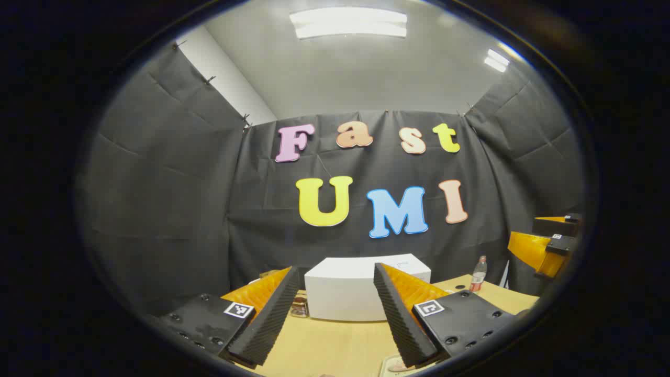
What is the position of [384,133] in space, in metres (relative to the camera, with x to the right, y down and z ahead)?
(0.367, -0.487, 1.145)

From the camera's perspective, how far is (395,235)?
34.38 inches

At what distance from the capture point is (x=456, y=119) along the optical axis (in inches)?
43.98

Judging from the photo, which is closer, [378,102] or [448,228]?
[448,228]

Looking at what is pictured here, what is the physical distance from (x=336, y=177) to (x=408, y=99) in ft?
7.63

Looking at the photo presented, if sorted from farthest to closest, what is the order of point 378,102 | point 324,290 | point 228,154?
1. point 378,102
2. point 228,154
3. point 324,290

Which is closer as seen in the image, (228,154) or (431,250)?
(431,250)

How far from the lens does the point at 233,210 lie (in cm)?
97.1

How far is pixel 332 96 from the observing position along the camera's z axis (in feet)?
8.06

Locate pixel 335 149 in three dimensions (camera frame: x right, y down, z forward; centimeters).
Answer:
(0.4, -33.3, 115.4)

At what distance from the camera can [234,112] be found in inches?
44.57

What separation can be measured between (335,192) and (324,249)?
0.39 m

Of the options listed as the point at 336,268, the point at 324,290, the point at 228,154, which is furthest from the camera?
the point at 228,154

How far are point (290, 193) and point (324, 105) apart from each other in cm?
239.2

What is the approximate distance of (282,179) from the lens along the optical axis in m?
1.08

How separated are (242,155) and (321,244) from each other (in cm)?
95.8

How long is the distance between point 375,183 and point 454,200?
0.54 metres

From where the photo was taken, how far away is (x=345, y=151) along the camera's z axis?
1134 mm

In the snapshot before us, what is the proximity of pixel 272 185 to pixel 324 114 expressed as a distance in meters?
0.83

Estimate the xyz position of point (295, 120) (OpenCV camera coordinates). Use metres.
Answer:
(-0.356, -0.719, 1.351)

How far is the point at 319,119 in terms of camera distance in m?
1.31

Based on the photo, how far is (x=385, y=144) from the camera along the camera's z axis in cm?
109.9

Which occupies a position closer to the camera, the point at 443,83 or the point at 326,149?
the point at 326,149
